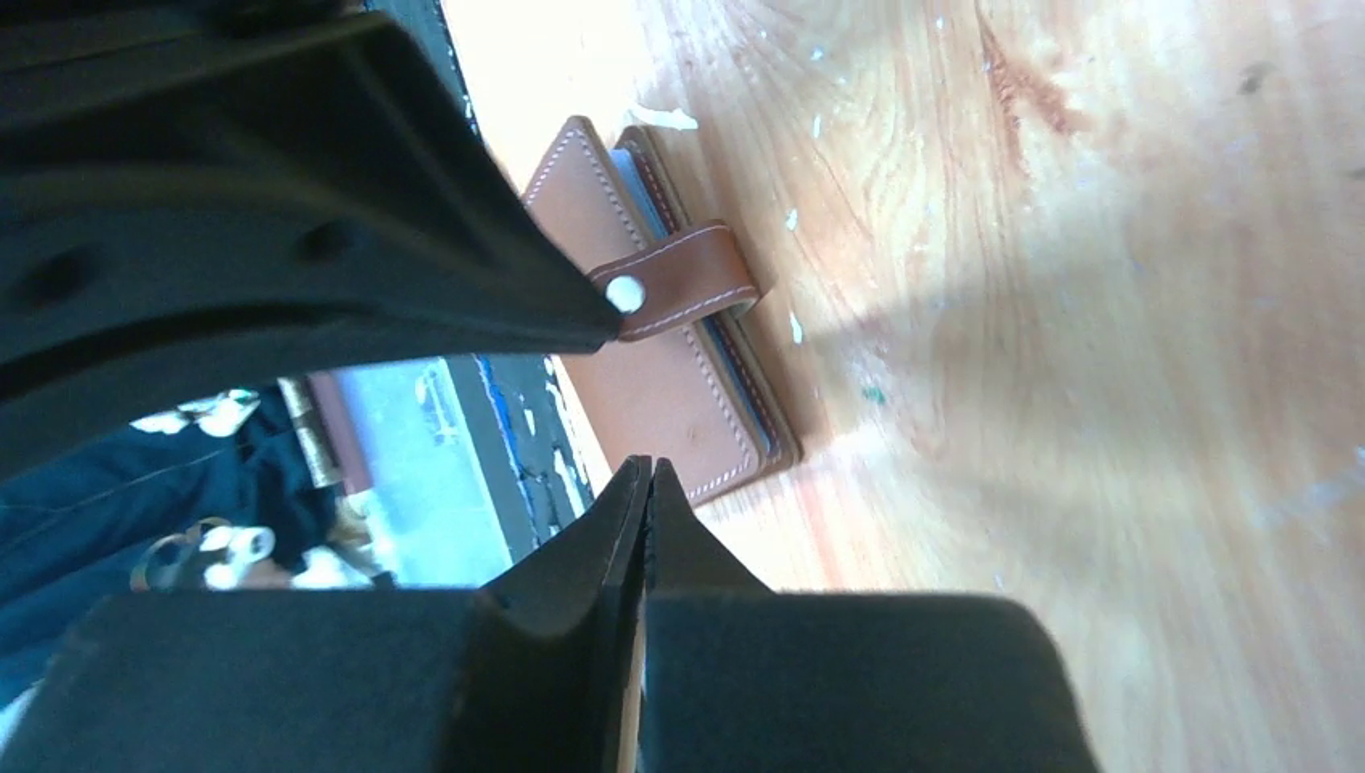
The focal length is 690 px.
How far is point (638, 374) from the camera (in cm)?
19.3
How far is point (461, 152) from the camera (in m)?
0.143
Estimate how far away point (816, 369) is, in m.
0.166
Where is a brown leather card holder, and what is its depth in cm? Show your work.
Position in the image: (670, 393)
Endpoints: (614, 149), (701, 501)
Size in the image = sqrt((701 - 614)^2 + (501 - 149)^2) = 363 px
Actual size ≈ 9.8 cm
Distance = focal length * actual size / size in the image = 690 * 9.8 / 363 = 18.6 cm
